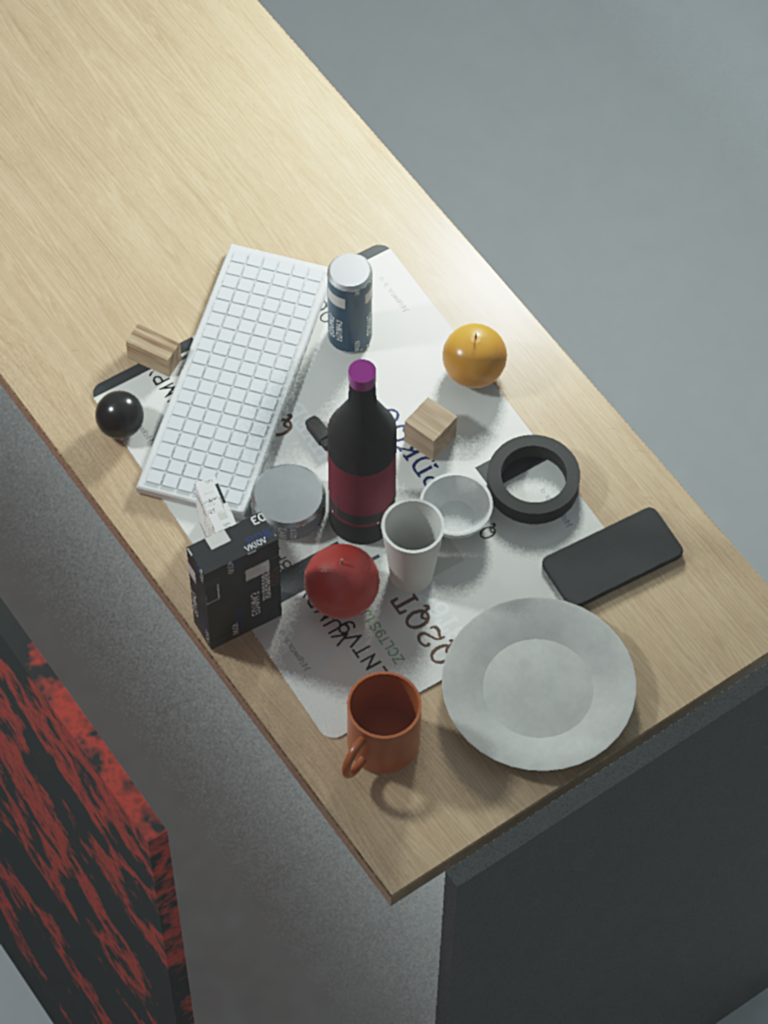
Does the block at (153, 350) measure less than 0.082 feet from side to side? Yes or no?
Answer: No.
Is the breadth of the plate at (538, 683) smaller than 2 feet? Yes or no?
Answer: Yes.
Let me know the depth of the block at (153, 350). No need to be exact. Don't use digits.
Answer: Eleven feet.
